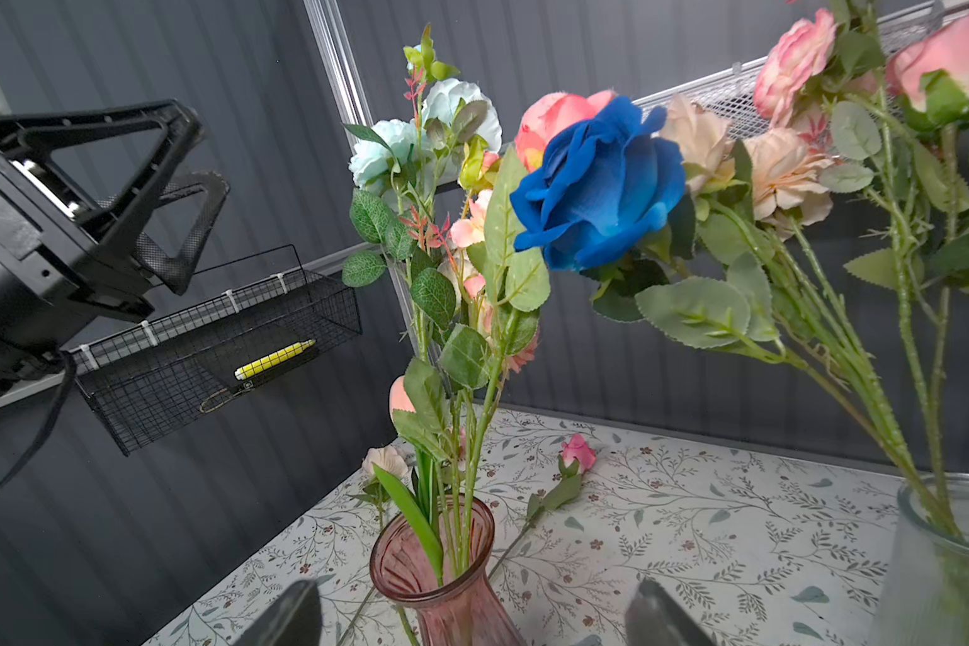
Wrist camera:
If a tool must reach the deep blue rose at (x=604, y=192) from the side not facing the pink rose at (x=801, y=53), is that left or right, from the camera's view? Left
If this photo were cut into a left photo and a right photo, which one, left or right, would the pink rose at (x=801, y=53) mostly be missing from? Left
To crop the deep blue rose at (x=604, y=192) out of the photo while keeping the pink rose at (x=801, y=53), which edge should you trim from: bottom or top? Bottom
